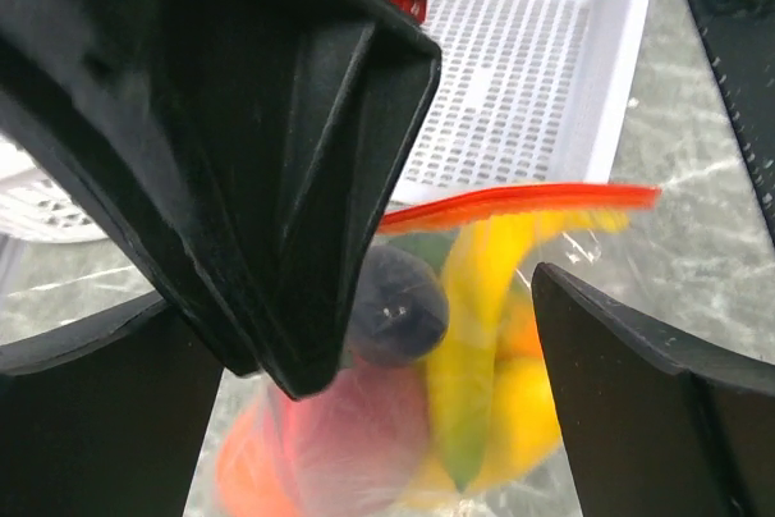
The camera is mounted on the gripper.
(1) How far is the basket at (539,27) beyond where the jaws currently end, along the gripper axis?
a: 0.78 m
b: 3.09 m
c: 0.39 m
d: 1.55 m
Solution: c
